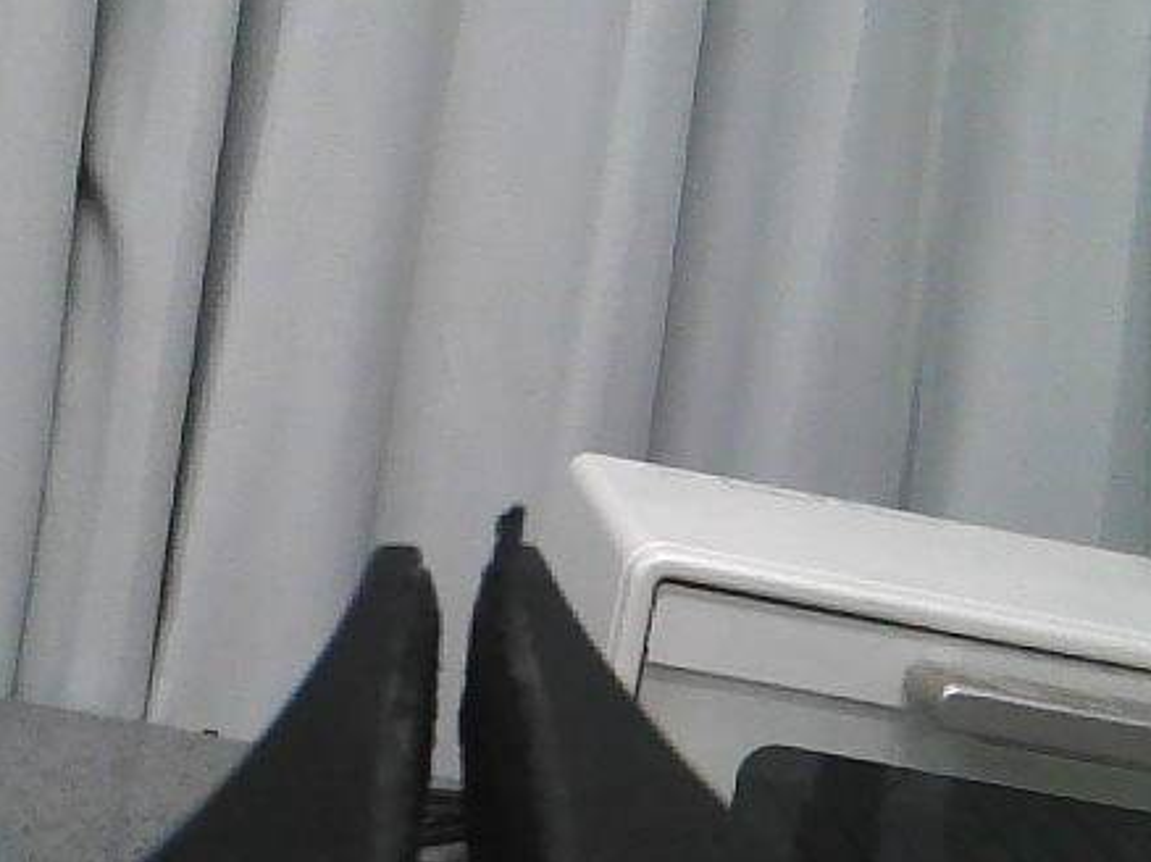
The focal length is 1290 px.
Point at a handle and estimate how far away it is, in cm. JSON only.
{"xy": [1005, 710], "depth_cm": 35.3}
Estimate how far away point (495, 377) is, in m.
0.72
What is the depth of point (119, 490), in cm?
70.4
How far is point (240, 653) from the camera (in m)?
0.71
